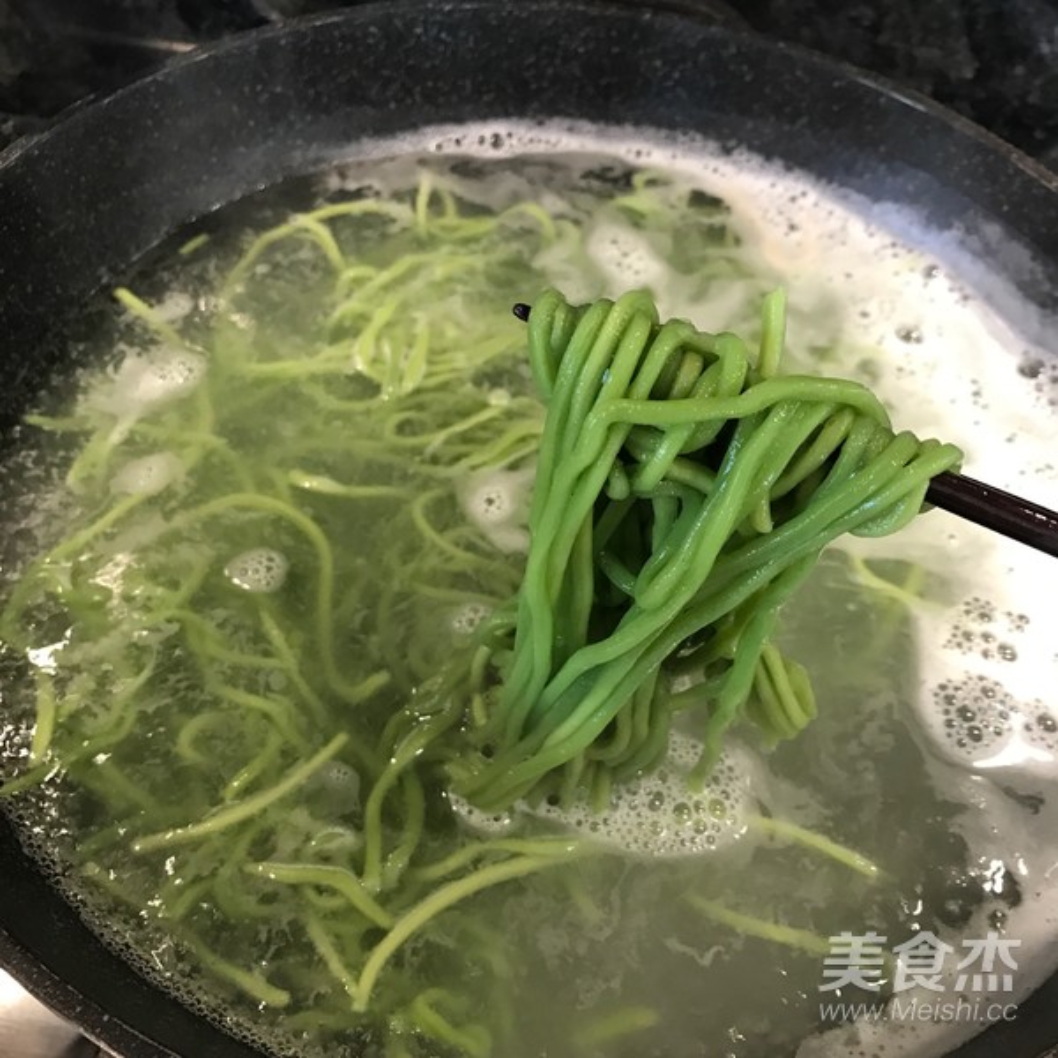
> Is the dark wooden chopstick @ (974, 503) more than 2 cm wide, edge to edge?
(A) No
(B) Yes
A
> distance from camera to the dark wooden chopstick @ (974, 503)?
(A) 79.0 cm
(B) 166.6 cm
(C) 37.4 cm
C
> How far is the bundle of green noodles @ (676, 538) from where the picture was taken?
(A) 19.5 cm
(B) 39.7 cm
B
